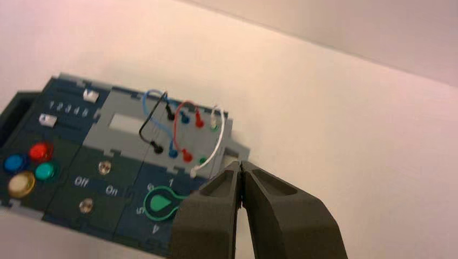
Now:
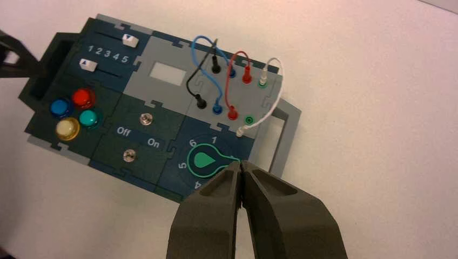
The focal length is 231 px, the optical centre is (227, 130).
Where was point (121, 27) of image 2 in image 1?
[82, 84]
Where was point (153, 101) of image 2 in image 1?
[111, 150]
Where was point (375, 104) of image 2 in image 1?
[317, 138]
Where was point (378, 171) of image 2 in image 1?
[327, 198]
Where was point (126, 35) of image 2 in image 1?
[86, 92]
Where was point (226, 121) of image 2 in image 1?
[181, 164]
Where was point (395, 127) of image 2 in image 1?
[337, 156]
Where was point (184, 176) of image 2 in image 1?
[142, 220]
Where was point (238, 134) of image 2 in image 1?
[191, 175]
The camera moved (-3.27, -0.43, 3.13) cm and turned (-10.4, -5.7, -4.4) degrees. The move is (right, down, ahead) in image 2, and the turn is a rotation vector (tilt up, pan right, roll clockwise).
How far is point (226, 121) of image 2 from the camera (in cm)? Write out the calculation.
In image 1: (181, 164)
Lens distortion: small
Corrected for the turn = (181, 164) rotated by (10.4, 5.7, 4.4) degrees = (204, 119)
Disparity in x = 204 - 226 = -22 px
Pixels from centre = 204 - 227 = -23 px
Depth = (focal length * move right - pixels from centre * move ahead) / disparity = (231 * (-3.27) - (-23) * 3.13) / (-22) = (-755.37 - (-71.99)) / (-22) = -683.38 / (-22) = 31.1 cm
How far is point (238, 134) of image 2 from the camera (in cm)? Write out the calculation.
In image 1: (191, 175)
Lens distortion: small
Corrected for the turn = (191, 175) rotated by (10.4, 5.7, 4.4) degrees = (213, 130)
Disparity in x = 213 - 238 = -25 px
Pixels from centre = 213 - 227 = -14 px
Depth = (focal length * move right - pixels from centre * move ahead) / disparity = (231 * (-3.27) - (-14) * 3.13) / (-25) = (-755.37 - (-43.82)) / (-25) = -711.55 / (-25) = 28.5 cm
